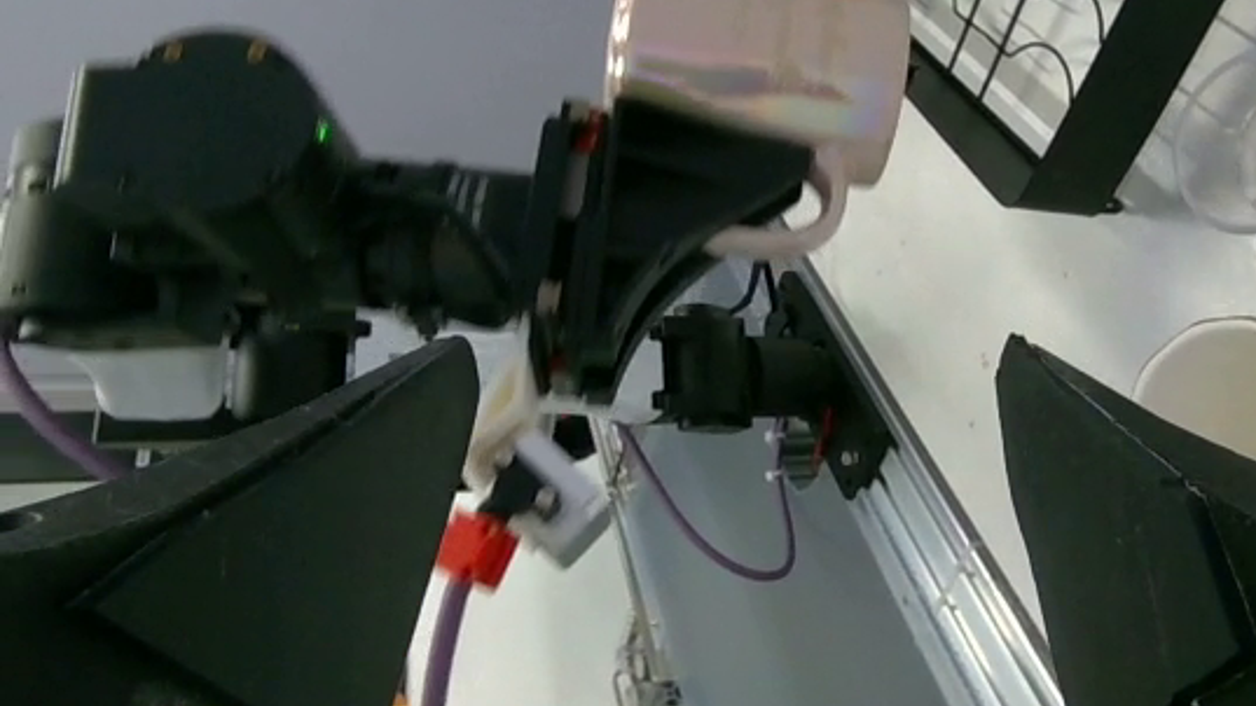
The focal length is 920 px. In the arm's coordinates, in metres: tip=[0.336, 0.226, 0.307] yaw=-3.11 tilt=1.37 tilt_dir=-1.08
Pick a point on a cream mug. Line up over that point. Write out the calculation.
Cream mug: pixel (777, 52)
Where the gripper would land: right of the picture
Offset right in the picture ≈ -0.150 m
Offset up in the picture ≈ 0.126 m
Picture right, in the arm's axes = (cos(yaw), sin(yaw)) = (cos(-3.11), sin(-3.11)) = (-1.000, -0.032)
Picture up, in the arm's axes = (-sin(yaw), cos(yaw)) = (0.032, -1.000)
Move = offset right × picture right + offset up × picture up = -0.150 × (-1.000, -0.032) + 0.126 × (0.032, -1.000) = (0.154, -0.121) m
Target = tip + move = (0.336, 0.226) + (0.154, -0.121) = (0.490, 0.105) m
Length of the move = √(0.154² + (-0.121)²) = 0.196 m
Lined up before moving (within 0.02 m)? 0.196 ≥ 0.02, so no
